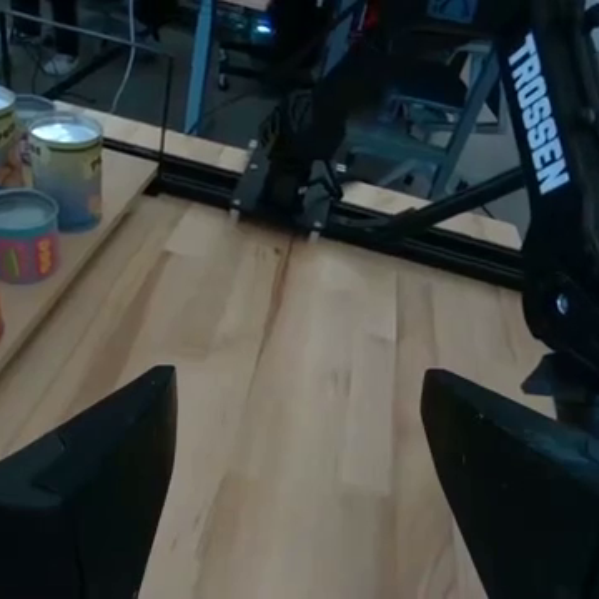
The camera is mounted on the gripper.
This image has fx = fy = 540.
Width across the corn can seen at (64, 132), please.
Roughly 6.0 centimeters.
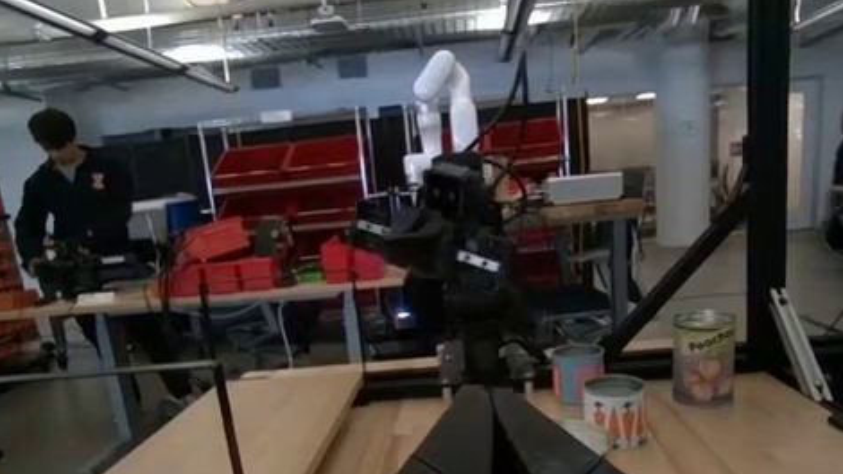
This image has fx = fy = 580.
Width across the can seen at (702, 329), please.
Roughly 6.6 centimeters.
